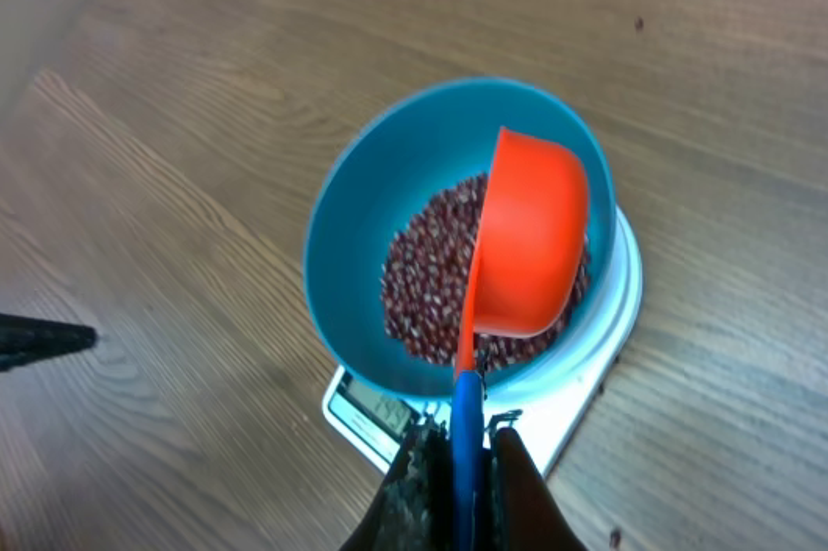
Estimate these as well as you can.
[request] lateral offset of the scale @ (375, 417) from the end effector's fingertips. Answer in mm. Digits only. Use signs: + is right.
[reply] -69
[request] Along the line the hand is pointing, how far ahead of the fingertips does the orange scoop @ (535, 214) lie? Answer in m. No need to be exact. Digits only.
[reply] 0.05
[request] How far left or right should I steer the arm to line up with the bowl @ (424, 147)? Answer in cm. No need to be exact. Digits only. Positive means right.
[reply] -3
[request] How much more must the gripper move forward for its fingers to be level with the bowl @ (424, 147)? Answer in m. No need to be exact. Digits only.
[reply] 0.23
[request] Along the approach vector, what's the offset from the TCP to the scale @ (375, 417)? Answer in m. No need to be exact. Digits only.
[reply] 0.19
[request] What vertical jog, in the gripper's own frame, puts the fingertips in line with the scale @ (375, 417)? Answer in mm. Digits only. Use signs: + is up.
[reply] -156
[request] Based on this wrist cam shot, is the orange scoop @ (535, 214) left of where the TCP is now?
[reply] Nope.
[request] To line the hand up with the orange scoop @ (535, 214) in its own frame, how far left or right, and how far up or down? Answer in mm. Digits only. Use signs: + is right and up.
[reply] (14, 29)
